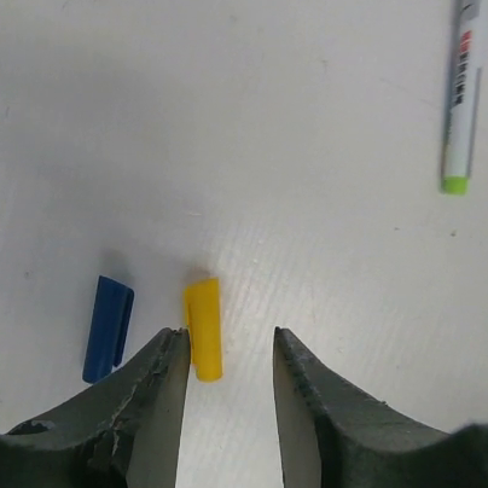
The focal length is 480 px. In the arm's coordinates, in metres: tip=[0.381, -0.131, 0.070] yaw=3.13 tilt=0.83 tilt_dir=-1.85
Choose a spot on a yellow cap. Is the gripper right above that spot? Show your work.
Yellow cap: at (202, 295)
Spot straight below the gripper: (203, 318)
Gap right in the image ≈ 0.000 m
Gap up in the image ≈ 0.010 m
Image right, in the arm's axes = (cos(yaw), sin(yaw)) = (cos(3.13), sin(3.13)) = (-1.000, 0.012)
Image up, in the arm's axes = (-sin(yaw), cos(yaw)) = (-0.012, -1.000)
Move = gap right · image right + gap up · image up = 0.000 · (-1.000, 0.012) + 0.010 · (-0.012, -1.000) = (0.000, -0.010) m
Goal = tip + move = (0.381, -0.131) + (0.000, -0.010) = (0.381, -0.141) m
Length of the move = √(0.000² + (-0.010)²) = 0.010 m
Lined up (within 0.02 m)? 0.010 < 0.02, so yes
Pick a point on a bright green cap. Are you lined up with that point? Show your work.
Bright green cap: at (454, 185)
Spot straight below the gripper: (203, 318)
Gap right in the image ≈ 0.112 m
Gap up in the image ≈ 0.055 m
Image right, in the arm's axes = (cos(yaw), sin(yaw)) = (cos(3.13), sin(3.13)) = (-1.000, 0.012)
Image up, in the arm's axes = (-sin(yaw), cos(yaw)) = (-0.012, -1.000)
Move = gap right · image right + gap up · image up = 0.112 · (-1.000, 0.012) + 0.055 · (-0.012, -1.000) = (-0.113, -0.054) m
Goal = tip + move = (0.381, -0.131) + (-0.113, -0.054) = (0.268, -0.185) m
Length of the move = √((-0.113)² + (-0.054)²) = 0.125 m
Lined up (within 0.02 m)? 0.125 ≥ 0.02, so no
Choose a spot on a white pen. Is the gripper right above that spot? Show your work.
White pen: at (468, 52)
Spot straight below the gripper: (203, 318)
Gap right in the image ≈ 0.114 m
Gap up in the image ≈ 0.111 m
Image right, in the arm's axes = (cos(yaw), sin(yaw)) = (cos(3.13), sin(3.13)) = (-1.000, 0.012)
Image up, in the arm's axes = (-sin(yaw), cos(yaw)) = (-0.012, -1.000)
Move = gap right · image right + gap up · image up = 0.114 · (-1.000, 0.012) + 0.111 · (-0.012, -1.000) = (-0.115, -0.110) m
Goal = tip + move = (0.381, -0.131) + (-0.115, -0.110) = (0.266, -0.241) m
Length of the move = √((-0.115)² + (-0.110)²) = 0.159 m
Lined up (within 0.02 m)? 0.159 ≥ 0.02, so no
